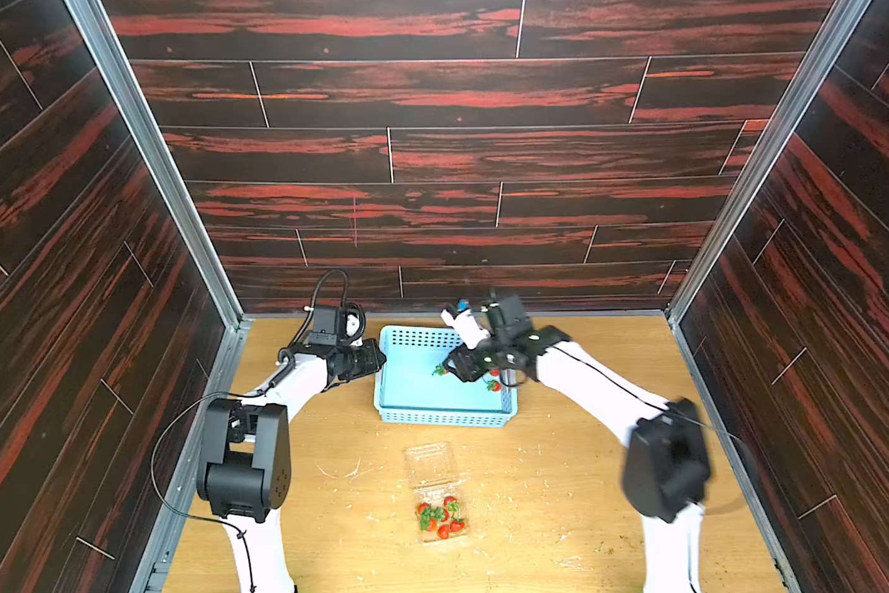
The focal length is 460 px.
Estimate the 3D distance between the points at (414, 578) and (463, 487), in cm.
19.4
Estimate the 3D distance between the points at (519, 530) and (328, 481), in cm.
39.2
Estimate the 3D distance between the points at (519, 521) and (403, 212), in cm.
68.0
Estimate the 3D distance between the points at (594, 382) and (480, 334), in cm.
26.8
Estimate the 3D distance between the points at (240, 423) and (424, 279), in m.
0.685
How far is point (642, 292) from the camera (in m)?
1.194
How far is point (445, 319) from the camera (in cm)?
86.0
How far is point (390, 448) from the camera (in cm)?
97.9
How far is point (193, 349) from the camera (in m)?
1.072
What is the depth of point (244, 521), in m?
0.555
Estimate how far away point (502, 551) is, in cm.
85.1
